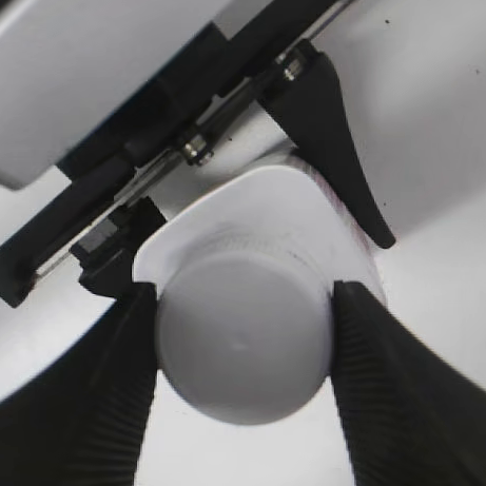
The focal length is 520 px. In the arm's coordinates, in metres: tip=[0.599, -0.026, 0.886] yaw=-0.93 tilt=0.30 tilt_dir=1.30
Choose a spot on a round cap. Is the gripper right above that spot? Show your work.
Round cap: pixel (240, 338)
Going straight down, the gripper lands at: (246, 321)
Gap right in the picture ≈ 0.002 m
Gap up in the picture ≈ 0.004 m
Picture right, in the arm's axes = (cos(yaw), sin(yaw)) = (cos(-0.93), sin(-0.93)) = (0.598, -0.802)
Picture up, in the arm's axes = (-sin(yaw), cos(yaw)) = (0.802, 0.598)
Move = gap right × picture right + gap up × picture up = 0.002 × (0.598, -0.802) + 0.004 × (0.802, 0.598) = (0.004, 0.001) m
Target = tip + move = (0.599, -0.026) + (0.004, 0.001) = (0.603, -0.025) m
Length of the move = √(0.004² + 0.001²) = 0.004 m
Lined up (within 0.02 m)? 0.004 < 0.02, so yes
